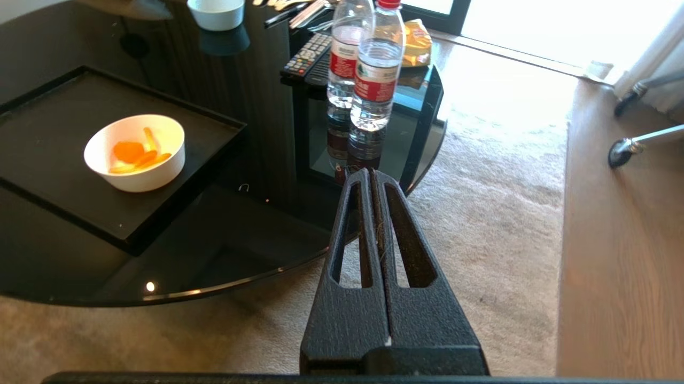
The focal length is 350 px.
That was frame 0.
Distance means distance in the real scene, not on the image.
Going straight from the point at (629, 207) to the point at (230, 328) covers 1273 mm.
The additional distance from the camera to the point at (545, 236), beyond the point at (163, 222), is 586 mm.
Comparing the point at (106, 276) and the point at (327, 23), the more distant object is the point at (327, 23).
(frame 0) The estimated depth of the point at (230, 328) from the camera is 775 mm.
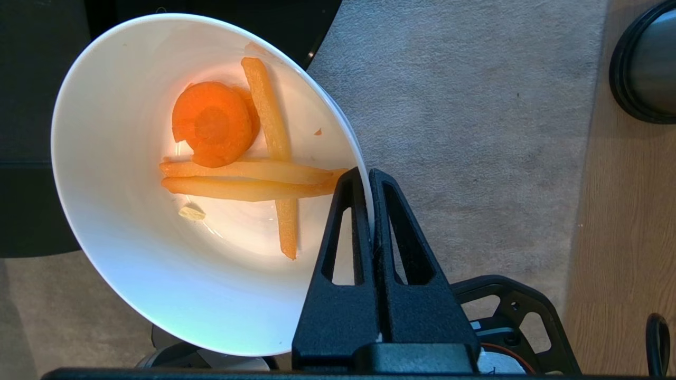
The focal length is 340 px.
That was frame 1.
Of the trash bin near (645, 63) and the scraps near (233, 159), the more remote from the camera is the trash bin.
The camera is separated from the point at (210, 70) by 136 mm.
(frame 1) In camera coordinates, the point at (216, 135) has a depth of 139 mm.
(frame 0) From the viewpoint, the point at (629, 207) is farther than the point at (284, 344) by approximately 357 mm.
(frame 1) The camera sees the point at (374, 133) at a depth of 749 mm.
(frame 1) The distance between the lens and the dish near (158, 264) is 151 mm.
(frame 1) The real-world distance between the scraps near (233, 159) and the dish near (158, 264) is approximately 59 mm.
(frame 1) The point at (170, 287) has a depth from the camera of 148 mm.
